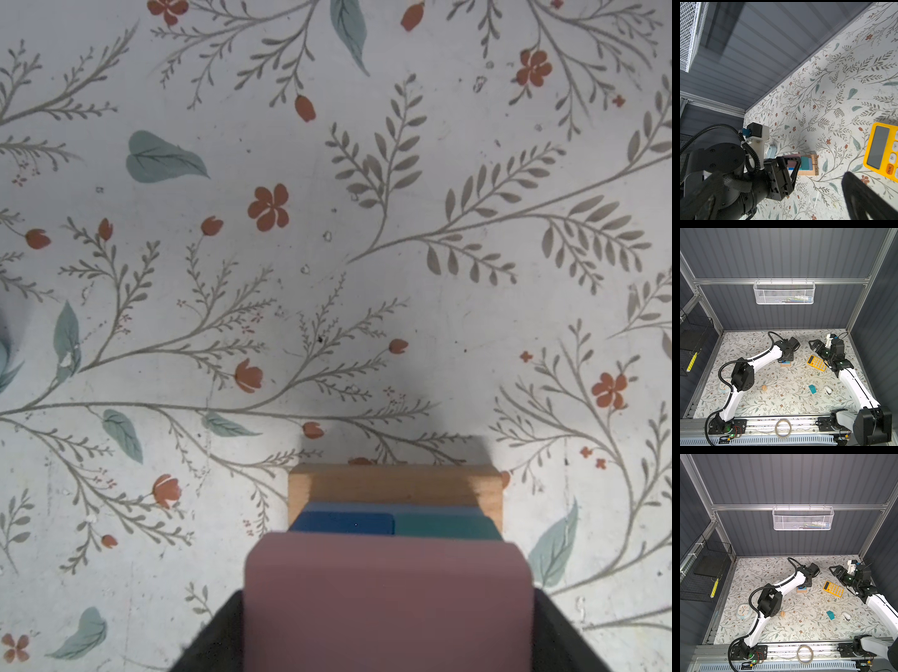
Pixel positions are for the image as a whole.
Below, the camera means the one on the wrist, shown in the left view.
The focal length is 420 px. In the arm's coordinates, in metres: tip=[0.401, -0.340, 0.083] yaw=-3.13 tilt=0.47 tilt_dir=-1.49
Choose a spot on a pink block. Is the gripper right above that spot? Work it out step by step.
Pink block: pixel (387, 639)
Going straight down, the gripper lands at: (382, 617)
Gap right in the picture ≈ 0.001 m
Gap up in the picture ≈ 0.000 m
Picture right, in the arm's axes = (cos(yaw), sin(yaw)) = (cos(-3.13), sin(-3.13)) = (-1.000, -0.012)
Picture up, in the arm's axes = (-sin(yaw), cos(yaw)) = (0.012, -1.000)
Move = gap right × picture right + gap up × picture up = 0.001 × (-1.000, -0.012) + 0.000 × (0.012, -1.000) = (-0.001, 0.000) m
Goal = tip + move = (0.401, -0.340) + (-0.001, 0.000) = (0.400, -0.340) m
Distance to move = √((-0.001)² + 0.000²) = 0.001 m
Lined up (within 0.02 m)? 0.001 < 0.02, so yes
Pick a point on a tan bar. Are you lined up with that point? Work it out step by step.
Tan bar: pixel (396, 487)
Going straight down, the gripper lands at: (382, 617)
Gap right in the picture ≈ 0.003 m
Gap up in the picture ≈ 0.014 m
Picture right, in the arm's axes = (cos(yaw), sin(yaw)) = (cos(-3.13), sin(-3.13)) = (-1.000, -0.012)
Picture up, in the arm's axes = (-sin(yaw), cos(yaw)) = (0.012, -1.000)
Move = gap right × picture right + gap up × picture up = 0.003 × (-1.000, -0.012) + 0.014 × (0.012, -1.000) = (-0.003, -0.014) m
Goal = tip + move = (0.401, -0.340) + (-0.003, -0.014) = (0.398, -0.354) m
Distance to move = √((-0.003)² + (-0.014)²) = 0.014 m
Lined up (within 0.02 m)? 0.014 < 0.02, so yes
